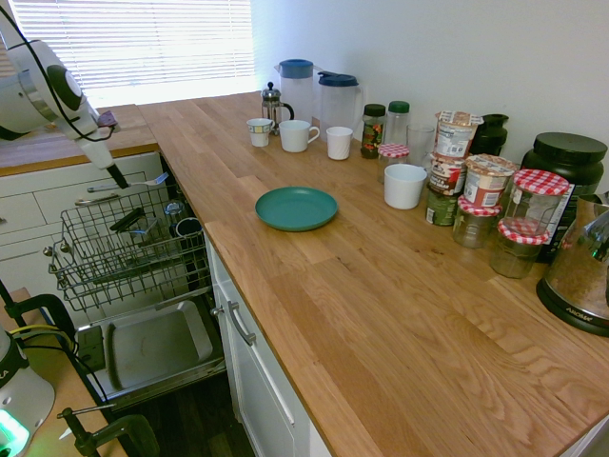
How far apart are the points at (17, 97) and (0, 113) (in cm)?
4.2
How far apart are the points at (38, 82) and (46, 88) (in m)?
0.015
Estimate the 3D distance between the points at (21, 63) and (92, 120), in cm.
14.6
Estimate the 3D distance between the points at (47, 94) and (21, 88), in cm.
4.1
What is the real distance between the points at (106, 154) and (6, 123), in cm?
17.8
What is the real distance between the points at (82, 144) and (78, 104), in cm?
9.0
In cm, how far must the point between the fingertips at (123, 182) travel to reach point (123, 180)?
1.6
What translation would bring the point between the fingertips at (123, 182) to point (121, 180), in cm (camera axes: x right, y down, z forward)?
0.3, -0.3, -1.7
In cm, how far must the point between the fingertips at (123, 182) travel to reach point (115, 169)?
5.0
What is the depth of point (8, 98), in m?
0.658
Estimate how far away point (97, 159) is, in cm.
80.5
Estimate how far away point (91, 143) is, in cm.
78.7
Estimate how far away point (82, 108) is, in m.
0.795
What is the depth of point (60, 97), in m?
0.683
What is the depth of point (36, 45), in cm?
70.7
